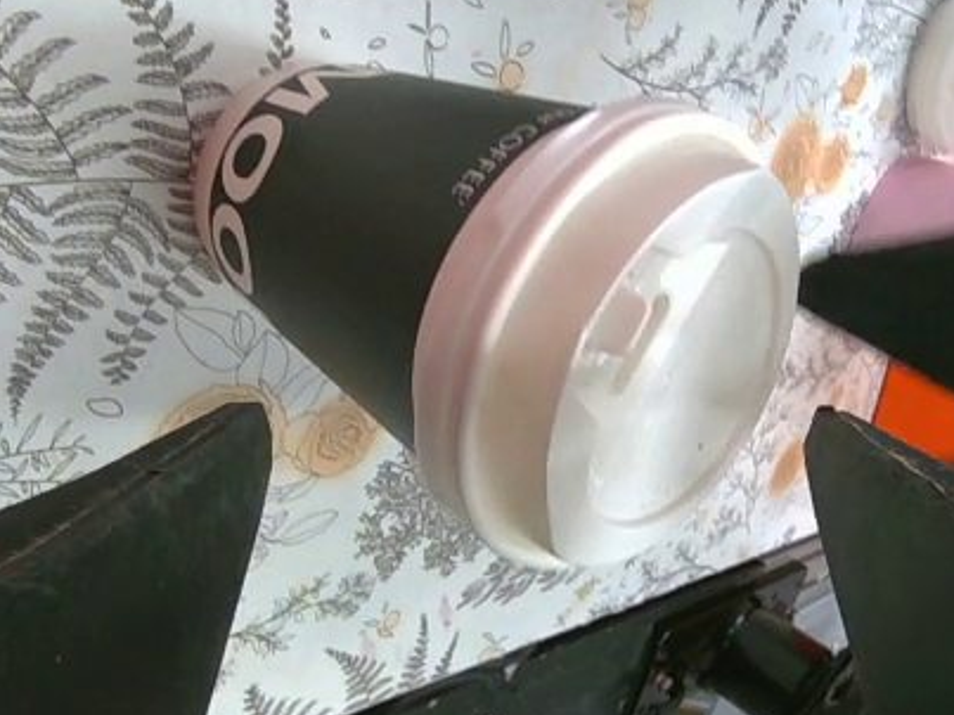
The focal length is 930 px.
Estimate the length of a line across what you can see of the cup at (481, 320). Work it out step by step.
Physical size: about 11.5 cm
Edges: (245, 295), (781, 353)
Size in pixels = sqrt((781 - 245)^2 + (353 - 295)^2) = 539 px
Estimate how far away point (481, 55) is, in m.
0.26
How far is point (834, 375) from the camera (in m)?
0.57
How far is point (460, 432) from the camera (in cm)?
14.2
